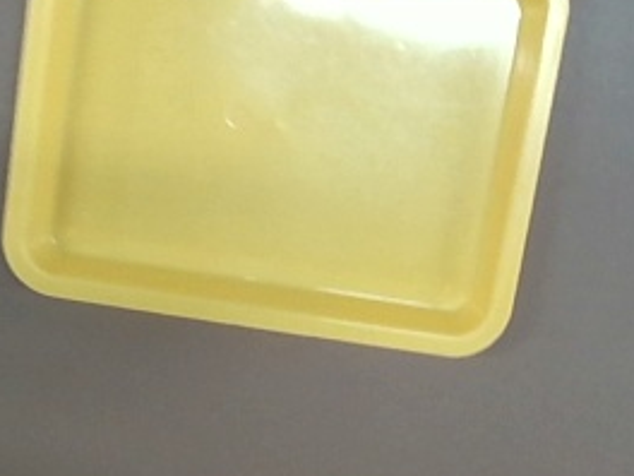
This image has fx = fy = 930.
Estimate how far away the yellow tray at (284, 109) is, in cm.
58.7
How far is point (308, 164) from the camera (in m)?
0.616
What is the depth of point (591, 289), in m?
0.625
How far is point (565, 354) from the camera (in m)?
0.631
